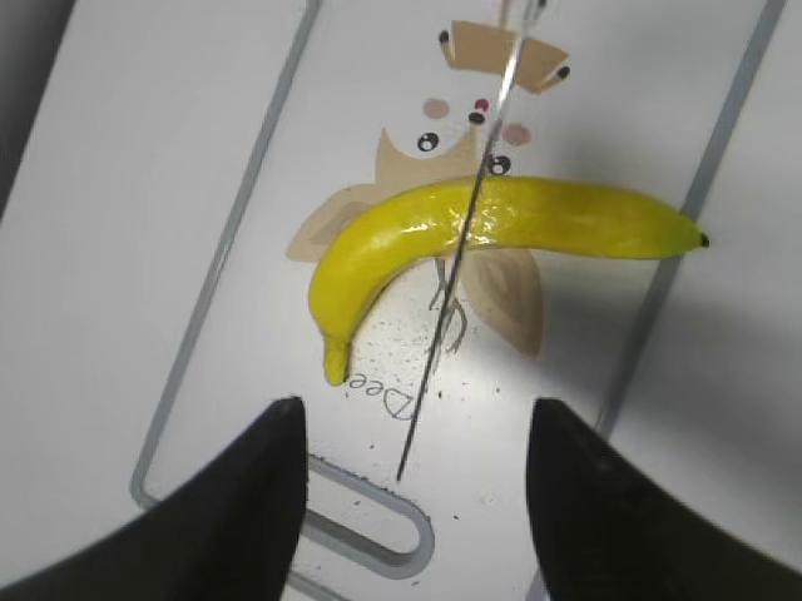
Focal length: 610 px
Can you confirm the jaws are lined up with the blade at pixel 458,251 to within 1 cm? no
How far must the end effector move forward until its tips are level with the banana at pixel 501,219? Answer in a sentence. Only counting the approach direction, the banana at pixel 501,219 is forward of the fingertip plane by 16.2 cm.
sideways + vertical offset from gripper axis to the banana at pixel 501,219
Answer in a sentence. Lining up the fingers on the banana at pixel 501,219 means moving them 4.0 cm right and 0.4 cm up.
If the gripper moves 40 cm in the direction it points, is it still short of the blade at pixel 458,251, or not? no
